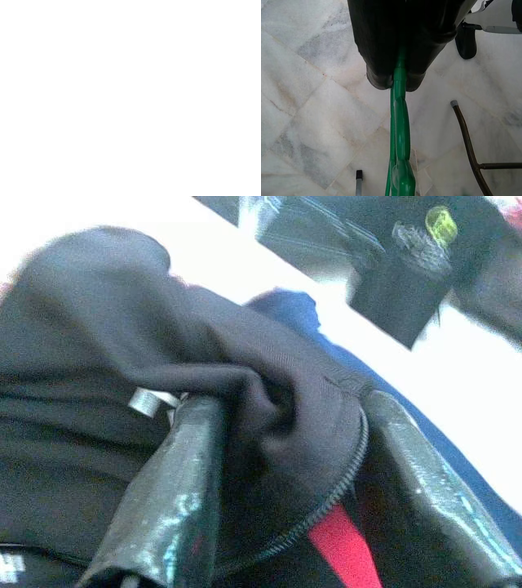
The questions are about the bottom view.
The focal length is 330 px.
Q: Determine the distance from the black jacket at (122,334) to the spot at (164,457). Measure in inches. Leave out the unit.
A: 1.7
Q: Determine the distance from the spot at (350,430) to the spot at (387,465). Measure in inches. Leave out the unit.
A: 0.4
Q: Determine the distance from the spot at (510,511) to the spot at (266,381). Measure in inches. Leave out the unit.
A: 4.4
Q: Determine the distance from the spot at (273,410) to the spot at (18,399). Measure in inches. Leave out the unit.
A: 3.3
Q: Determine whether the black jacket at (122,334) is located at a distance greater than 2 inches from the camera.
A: yes
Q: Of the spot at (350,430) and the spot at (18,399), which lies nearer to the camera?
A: spot at (350,430)
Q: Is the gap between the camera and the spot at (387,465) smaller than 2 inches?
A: no
